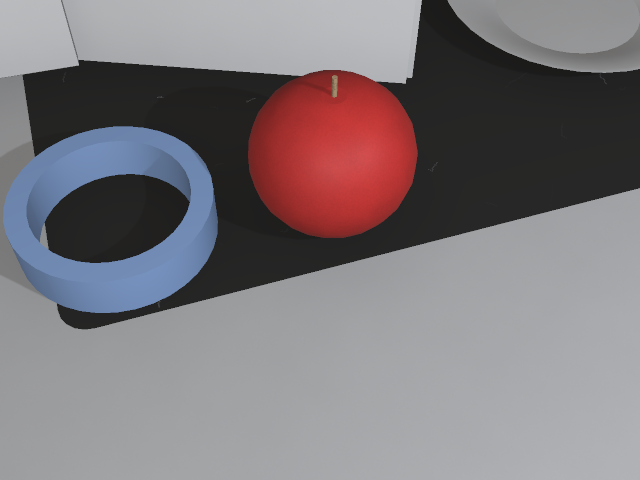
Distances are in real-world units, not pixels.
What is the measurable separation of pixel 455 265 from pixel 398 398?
0.08 metres

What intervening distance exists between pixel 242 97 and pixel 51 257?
0.15m

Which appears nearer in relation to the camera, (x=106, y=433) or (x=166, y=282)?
(x=106, y=433)

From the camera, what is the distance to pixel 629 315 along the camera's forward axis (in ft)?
1.22

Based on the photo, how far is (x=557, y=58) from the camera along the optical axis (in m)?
0.47

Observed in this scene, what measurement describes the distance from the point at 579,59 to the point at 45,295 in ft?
1.04

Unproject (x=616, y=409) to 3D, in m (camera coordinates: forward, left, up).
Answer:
(0.343, -0.125, -0.071)

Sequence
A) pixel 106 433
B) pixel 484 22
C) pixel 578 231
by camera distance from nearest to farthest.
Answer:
pixel 106 433
pixel 578 231
pixel 484 22

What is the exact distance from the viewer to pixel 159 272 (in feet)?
1.18

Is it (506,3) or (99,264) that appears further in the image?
(506,3)

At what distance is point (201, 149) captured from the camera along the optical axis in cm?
43.5

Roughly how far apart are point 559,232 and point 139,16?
0.25 metres

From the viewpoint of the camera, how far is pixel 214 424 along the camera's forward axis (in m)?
0.34

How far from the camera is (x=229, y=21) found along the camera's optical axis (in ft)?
1.47

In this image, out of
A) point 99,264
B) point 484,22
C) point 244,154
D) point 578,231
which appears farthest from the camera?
point 484,22

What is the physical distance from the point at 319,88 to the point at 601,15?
0.789ft

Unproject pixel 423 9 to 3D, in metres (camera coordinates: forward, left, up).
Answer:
(0.514, -0.065, 0.146)

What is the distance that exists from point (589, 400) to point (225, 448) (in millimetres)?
154

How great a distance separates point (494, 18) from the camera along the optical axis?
498 millimetres

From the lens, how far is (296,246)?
395mm

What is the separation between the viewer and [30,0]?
43.4 centimetres

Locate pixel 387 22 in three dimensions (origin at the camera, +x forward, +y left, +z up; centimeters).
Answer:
(43.9, -3.6, 11.7)
